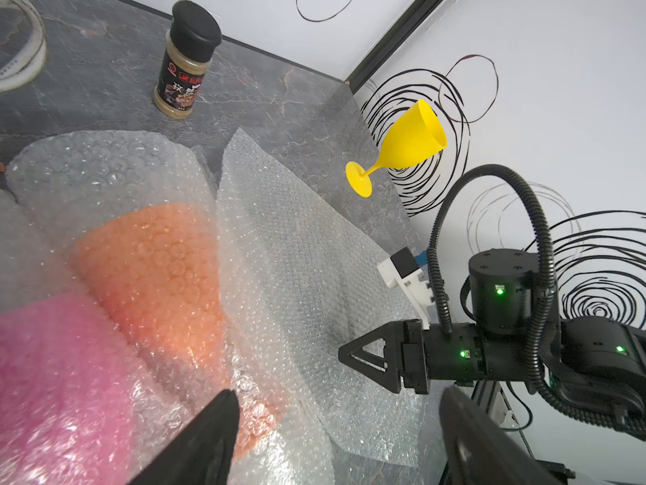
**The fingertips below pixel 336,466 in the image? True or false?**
False.

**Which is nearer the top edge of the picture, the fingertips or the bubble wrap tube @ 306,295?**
The bubble wrap tube @ 306,295.

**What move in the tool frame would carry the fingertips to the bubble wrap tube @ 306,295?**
Left by 3.9 cm, down by 12.0 cm and forward by 21.4 cm.

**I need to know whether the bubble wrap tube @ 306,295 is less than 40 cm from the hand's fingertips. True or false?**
True.

